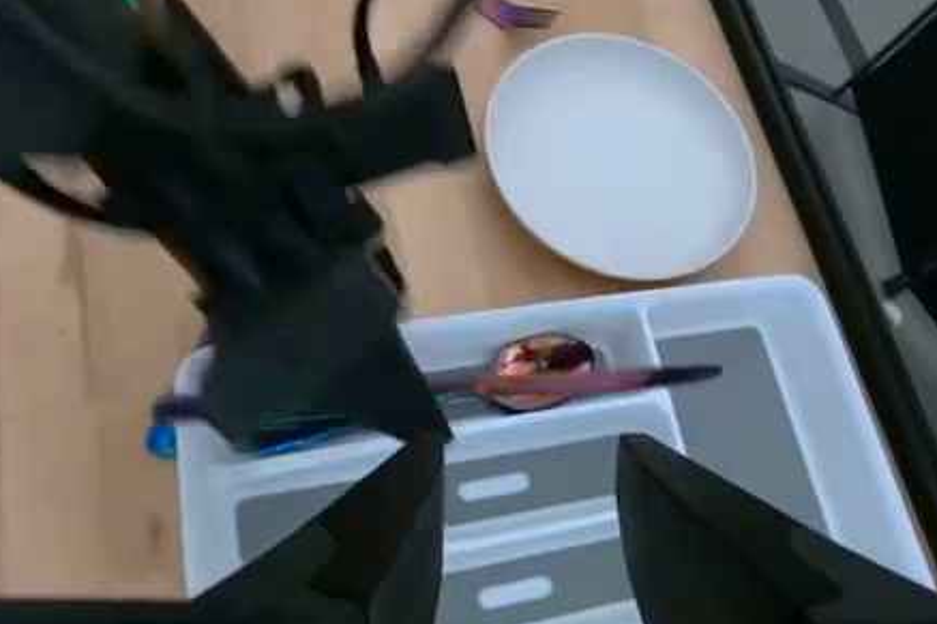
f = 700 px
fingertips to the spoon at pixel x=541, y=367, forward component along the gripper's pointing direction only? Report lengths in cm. About 28.6 centimetres along the axis.
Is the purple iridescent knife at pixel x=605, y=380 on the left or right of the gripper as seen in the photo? The answer is right.
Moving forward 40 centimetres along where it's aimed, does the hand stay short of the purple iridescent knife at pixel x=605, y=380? no
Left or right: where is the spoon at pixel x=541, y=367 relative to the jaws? From what I can see, right.
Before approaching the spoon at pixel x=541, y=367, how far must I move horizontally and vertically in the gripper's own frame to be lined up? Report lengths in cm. To line the gripper up with the spoon at pixel x=541, y=367 in its own frame, it should move 3.1 centimetres right and 10.7 centimetres down.
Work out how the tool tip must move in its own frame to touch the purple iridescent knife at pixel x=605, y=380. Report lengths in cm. You'd move 7.1 centimetres right, 11.7 centimetres down and 29.0 centimetres forward.
